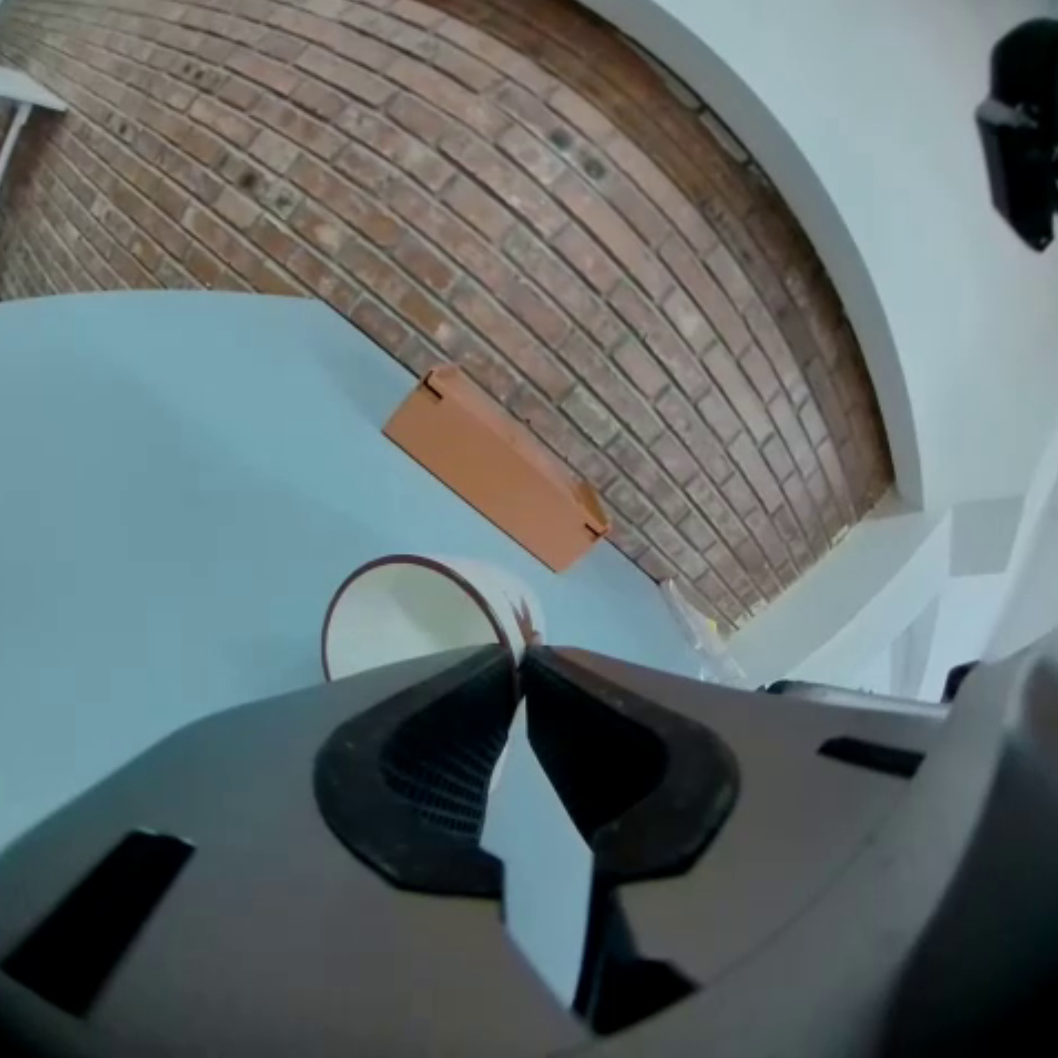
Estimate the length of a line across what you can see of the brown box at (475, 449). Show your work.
Real size ≈ 23.1 cm
Opposite edges: (412, 393), (587, 547)
Size in the image = √((587 - 412)² + (547 - 393)²) = 233 px
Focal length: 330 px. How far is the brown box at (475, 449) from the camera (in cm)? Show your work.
Depth = focal length · real size / size in the image = 330 · 23.1 / 233 = 32.7 cm
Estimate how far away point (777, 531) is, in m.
0.661
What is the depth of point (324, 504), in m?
0.195
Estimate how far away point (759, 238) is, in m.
0.415
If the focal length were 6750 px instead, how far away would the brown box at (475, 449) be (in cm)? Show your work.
Depth = focal length · real size / size in the image = 6750 · 23.1 / 233 = 669.2 cm
